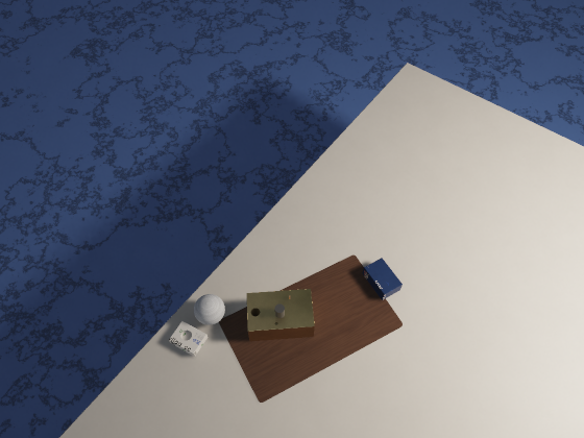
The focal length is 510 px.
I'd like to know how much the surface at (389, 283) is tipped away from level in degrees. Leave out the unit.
1
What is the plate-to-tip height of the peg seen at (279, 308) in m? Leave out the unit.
0.028
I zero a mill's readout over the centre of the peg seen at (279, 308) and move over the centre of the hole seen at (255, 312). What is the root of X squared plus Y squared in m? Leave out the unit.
0.052
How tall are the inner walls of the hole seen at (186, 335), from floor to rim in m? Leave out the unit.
0.010
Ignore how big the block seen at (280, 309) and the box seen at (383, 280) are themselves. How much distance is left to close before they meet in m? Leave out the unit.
0.141
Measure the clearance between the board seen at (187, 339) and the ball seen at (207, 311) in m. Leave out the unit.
0.015
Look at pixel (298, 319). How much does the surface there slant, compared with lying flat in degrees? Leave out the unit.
0
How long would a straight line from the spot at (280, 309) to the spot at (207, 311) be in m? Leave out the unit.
0.156
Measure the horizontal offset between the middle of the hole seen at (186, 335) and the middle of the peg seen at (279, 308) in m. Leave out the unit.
0.203
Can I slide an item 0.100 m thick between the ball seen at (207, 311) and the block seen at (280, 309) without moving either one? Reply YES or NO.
NO.
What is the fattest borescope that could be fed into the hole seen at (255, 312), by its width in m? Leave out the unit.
0.019
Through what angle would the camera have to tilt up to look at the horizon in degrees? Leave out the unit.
56
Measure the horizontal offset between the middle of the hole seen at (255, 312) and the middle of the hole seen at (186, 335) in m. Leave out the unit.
0.153
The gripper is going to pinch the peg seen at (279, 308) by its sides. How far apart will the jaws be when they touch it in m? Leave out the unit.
0.020
